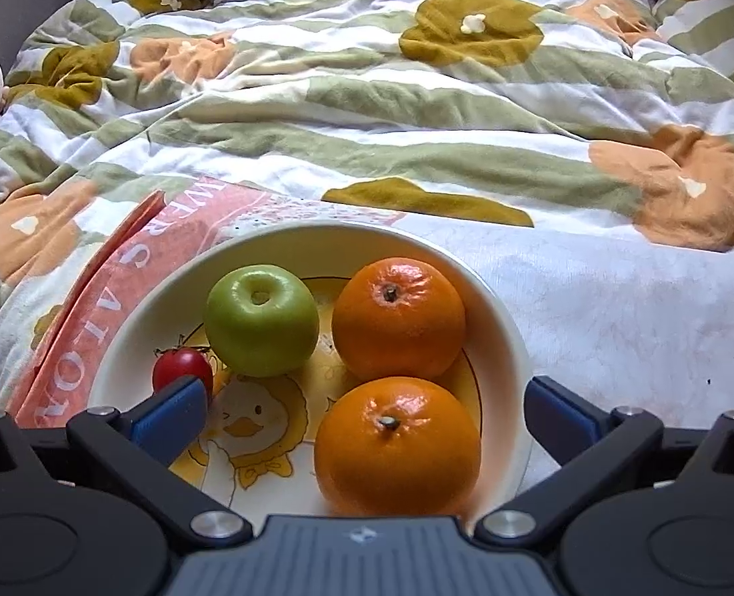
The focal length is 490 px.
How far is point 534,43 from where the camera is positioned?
0.680m

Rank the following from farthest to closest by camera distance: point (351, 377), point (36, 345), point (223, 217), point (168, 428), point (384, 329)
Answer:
1. point (36, 345)
2. point (223, 217)
3. point (351, 377)
4. point (384, 329)
5. point (168, 428)

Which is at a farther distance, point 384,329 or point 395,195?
point 395,195

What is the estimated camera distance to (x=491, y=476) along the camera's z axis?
17.6cm

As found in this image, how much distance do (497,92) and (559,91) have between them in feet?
0.324

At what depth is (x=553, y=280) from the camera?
262 mm

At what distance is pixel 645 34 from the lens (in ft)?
2.591

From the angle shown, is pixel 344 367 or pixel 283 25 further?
pixel 283 25

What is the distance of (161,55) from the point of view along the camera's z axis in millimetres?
866

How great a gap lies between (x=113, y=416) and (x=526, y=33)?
82.3 centimetres

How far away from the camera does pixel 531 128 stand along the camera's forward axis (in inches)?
24.94

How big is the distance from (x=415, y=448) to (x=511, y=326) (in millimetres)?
75

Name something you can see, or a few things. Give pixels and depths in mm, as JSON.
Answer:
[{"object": "plate", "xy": [135, 333], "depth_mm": 236}, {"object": "quilt", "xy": [421, 120], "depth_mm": 676}]

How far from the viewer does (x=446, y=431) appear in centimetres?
16.7

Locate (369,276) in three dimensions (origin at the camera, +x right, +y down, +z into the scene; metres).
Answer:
(0.001, -0.009, 0.215)

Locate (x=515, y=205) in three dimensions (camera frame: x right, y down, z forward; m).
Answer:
(0.172, -0.105, 0.549)

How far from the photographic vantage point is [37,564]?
0.043m

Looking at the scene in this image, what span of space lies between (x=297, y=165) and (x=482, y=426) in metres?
0.538
